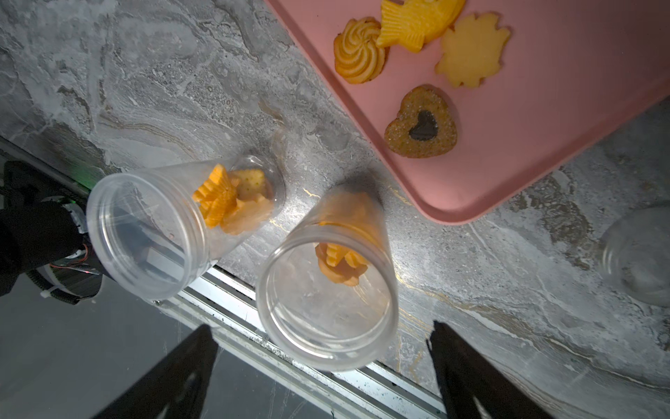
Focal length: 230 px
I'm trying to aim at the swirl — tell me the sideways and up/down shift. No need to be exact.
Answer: 1 in to the right and 4 in up.
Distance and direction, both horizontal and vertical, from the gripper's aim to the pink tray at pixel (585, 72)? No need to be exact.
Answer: 7 in to the right and 4 in up.
